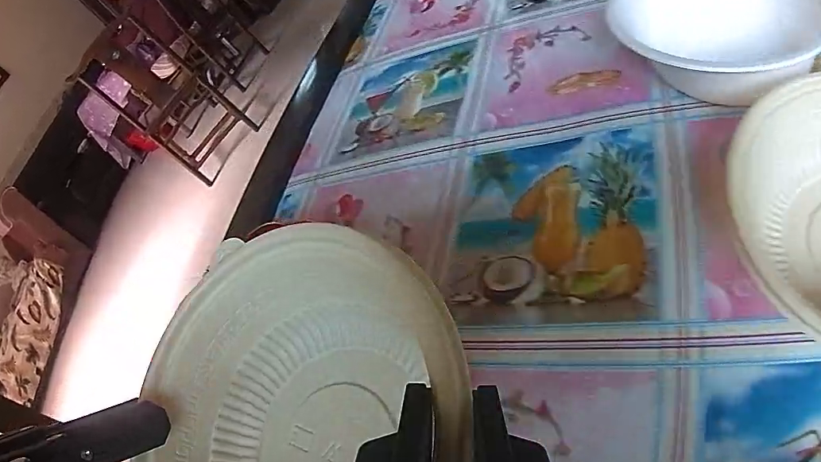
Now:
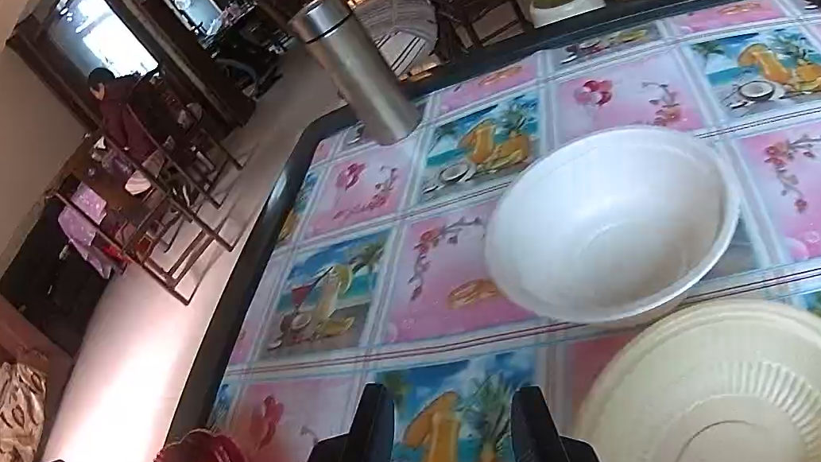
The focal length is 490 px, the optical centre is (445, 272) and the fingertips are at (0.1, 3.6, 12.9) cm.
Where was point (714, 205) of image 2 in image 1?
[819, 10]
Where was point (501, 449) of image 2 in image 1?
[629, 214]
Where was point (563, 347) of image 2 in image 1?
[681, 124]
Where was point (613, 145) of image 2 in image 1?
out of view
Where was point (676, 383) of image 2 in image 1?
[805, 149]
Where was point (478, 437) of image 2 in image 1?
[601, 204]
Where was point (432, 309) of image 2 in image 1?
[534, 98]
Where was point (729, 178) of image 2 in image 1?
out of view
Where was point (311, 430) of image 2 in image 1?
[397, 219]
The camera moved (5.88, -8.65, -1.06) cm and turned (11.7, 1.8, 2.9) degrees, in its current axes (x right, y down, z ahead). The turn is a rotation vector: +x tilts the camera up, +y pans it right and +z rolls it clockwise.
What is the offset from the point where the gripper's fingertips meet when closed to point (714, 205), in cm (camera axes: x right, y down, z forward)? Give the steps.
Same point in image 1: (819, 10)
Lens distortion: too large to triangulate
Depth ≈ 24.3 cm
Right of the camera ≈ 15.1 cm
Down from the camera ≈ -3.7 cm
Offset = (right, down, depth) - fingertips = (15.1, -3.7, 24.3) - (0.1, 3.6, 12.9) = (15.0, -7.3, 11.4) cm
Between the fingers? no
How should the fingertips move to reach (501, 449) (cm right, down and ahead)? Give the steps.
Same point in image 1: (629, 214)
Lens distortion: too large to triangulate
Depth ≈ 26.8 cm
Right of the camera ≈ 3.3 cm
Down from the camera ≈ 10.2 cm
Offset = (right, down, depth) - fingertips = (3.3, 10.2, 26.8) - (0.1, 3.6, 12.9) = (3.2, 6.6, 13.9) cm
Between the fingers? no
